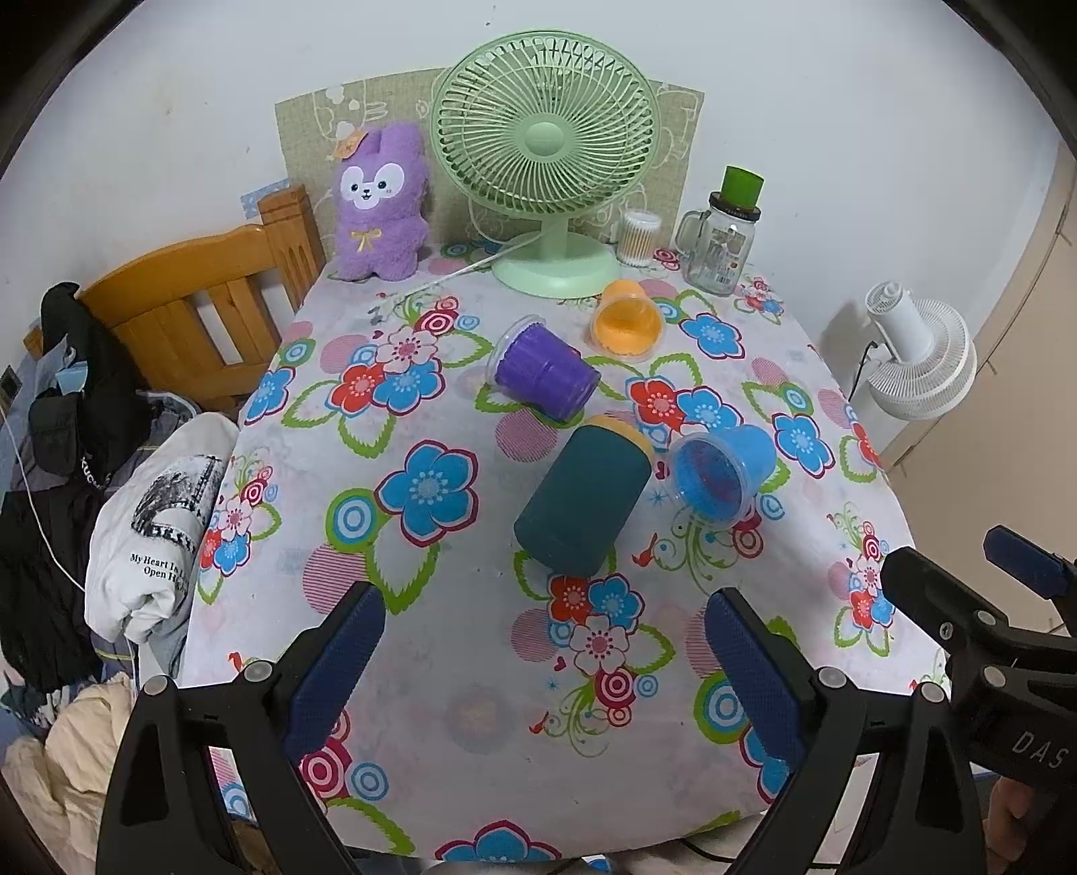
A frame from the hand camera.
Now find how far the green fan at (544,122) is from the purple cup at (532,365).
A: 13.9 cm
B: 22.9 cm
B: 22.9 cm
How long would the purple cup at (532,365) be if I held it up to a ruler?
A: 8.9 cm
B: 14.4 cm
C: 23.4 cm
A: 8.9 cm
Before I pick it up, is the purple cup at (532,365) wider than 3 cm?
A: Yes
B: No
A: Yes
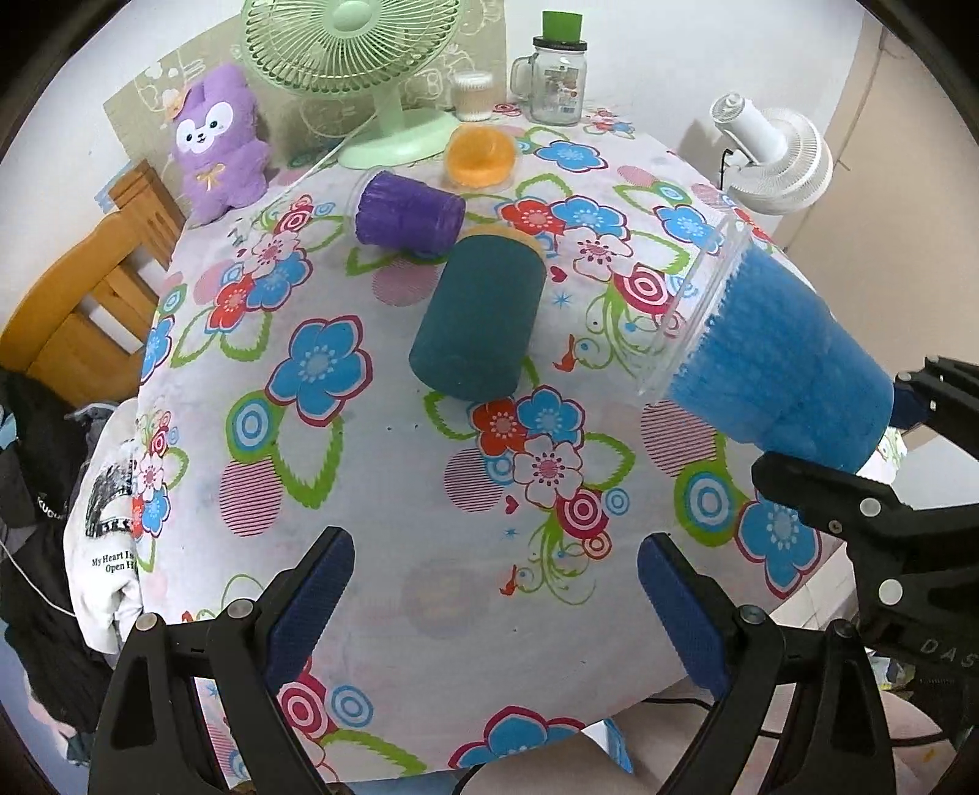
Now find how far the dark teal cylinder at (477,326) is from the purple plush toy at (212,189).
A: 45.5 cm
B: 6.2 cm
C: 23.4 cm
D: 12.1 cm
A: 45.5 cm
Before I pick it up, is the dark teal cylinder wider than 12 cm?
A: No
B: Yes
A: No
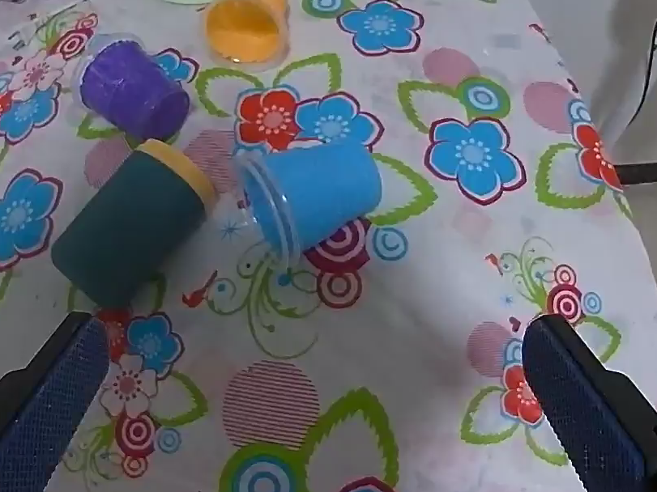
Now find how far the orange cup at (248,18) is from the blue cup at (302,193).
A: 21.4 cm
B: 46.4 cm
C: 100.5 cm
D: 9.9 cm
A: 21.4 cm
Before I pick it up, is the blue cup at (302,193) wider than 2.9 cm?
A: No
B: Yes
B: Yes
